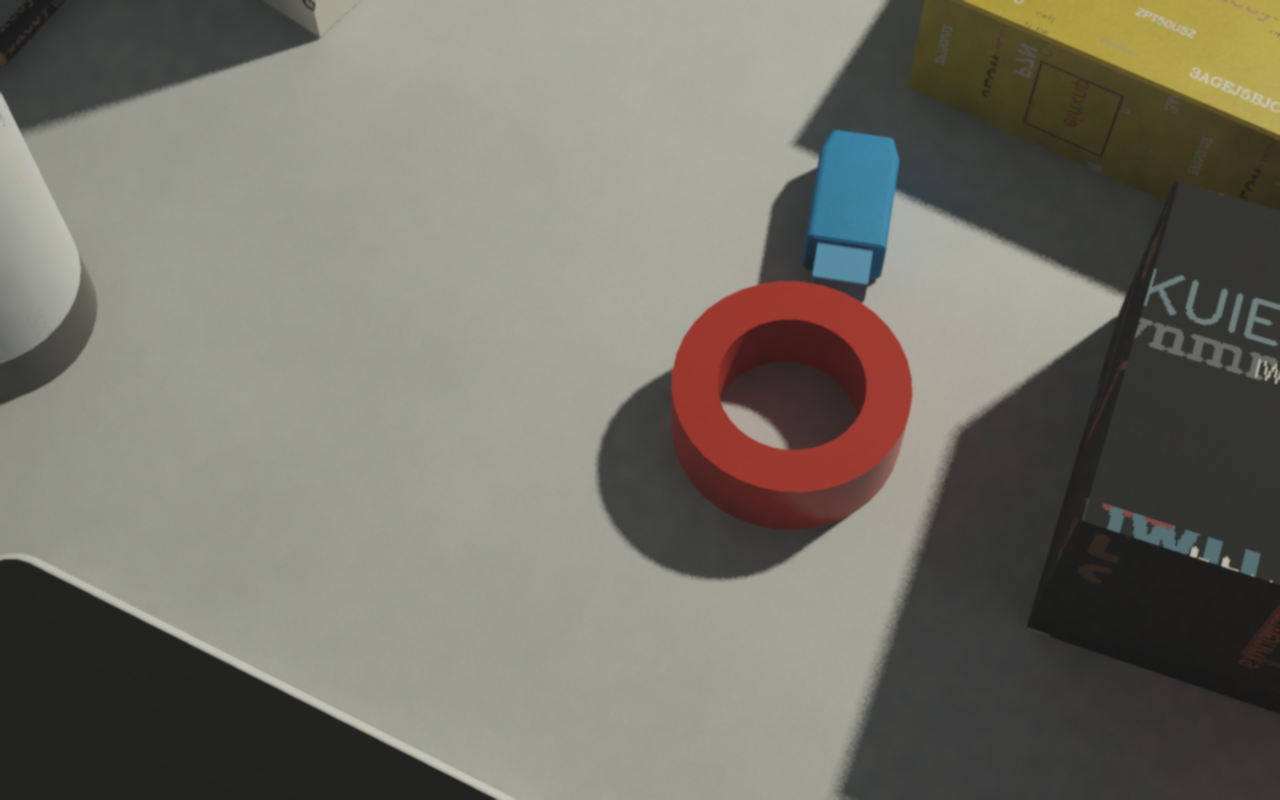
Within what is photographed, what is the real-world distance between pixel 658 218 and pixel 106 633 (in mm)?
157

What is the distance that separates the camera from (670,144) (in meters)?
0.452

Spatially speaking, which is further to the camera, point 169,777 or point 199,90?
point 199,90

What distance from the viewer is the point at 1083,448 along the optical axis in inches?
15.56

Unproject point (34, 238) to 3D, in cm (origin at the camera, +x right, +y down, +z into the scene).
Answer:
(-12.6, -3.4, 38.9)

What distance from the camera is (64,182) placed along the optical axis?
1.468ft

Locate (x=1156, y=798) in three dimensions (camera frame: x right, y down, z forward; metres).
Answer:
(0.104, 0.080, 0.375)

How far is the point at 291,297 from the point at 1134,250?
19.7cm

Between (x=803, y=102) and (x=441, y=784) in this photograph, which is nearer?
(x=441, y=784)

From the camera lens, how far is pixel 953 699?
0.385 meters

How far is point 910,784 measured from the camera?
37.6 centimetres

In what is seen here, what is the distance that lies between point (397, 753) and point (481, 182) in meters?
0.145

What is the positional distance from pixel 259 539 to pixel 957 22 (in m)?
0.197

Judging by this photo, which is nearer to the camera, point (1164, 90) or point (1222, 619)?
point (1222, 619)

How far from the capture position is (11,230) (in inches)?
14.93

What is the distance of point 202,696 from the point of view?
377 millimetres

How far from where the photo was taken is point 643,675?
387 millimetres

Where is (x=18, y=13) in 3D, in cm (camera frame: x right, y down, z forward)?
(-15.5, -9.6, 46.4)

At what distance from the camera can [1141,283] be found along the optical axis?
0.382m

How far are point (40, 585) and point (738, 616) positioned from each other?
146 millimetres

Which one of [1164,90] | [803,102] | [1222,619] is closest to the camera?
[1222,619]

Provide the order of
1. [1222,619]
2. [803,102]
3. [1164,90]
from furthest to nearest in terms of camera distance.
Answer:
[803,102] → [1164,90] → [1222,619]

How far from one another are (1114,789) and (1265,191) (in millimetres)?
142
